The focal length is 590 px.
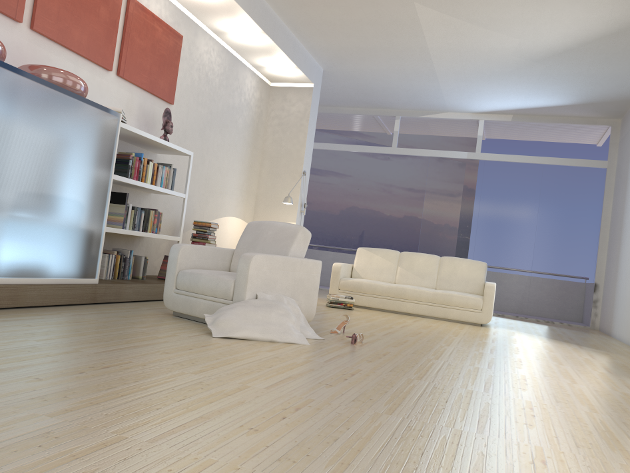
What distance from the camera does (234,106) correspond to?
8143mm

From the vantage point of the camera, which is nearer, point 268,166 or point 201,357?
point 201,357

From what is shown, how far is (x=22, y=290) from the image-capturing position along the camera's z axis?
13.0 ft

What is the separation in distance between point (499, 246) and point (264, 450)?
30.9ft

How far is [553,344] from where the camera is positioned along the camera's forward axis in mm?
6328

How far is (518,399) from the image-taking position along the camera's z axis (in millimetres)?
3078

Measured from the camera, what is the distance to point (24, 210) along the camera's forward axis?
155 inches

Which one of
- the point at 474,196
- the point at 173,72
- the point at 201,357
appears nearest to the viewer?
the point at 201,357

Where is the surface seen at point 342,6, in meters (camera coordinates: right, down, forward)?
(0.33, -2.72, 6.99)

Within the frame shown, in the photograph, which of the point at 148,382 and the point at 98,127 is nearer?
the point at 148,382

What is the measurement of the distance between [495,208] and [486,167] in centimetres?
76

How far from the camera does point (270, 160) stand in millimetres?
9163

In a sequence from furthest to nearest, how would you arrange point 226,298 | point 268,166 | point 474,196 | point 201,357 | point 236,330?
point 474,196 → point 268,166 → point 226,298 → point 236,330 → point 201,357

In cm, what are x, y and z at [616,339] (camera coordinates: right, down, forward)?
(423, 144, 834)

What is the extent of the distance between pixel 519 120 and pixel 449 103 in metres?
1.32

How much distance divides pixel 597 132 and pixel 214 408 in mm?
10458

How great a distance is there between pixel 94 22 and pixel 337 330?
138 inches

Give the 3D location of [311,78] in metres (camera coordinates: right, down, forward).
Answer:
(-0.06, -2.38, 8.90)

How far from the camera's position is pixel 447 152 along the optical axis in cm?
1090

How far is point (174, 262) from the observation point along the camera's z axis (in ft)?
15.3

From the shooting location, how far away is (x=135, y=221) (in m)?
5.63

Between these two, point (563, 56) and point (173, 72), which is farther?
point (563, 56)

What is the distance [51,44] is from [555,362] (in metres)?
4.92
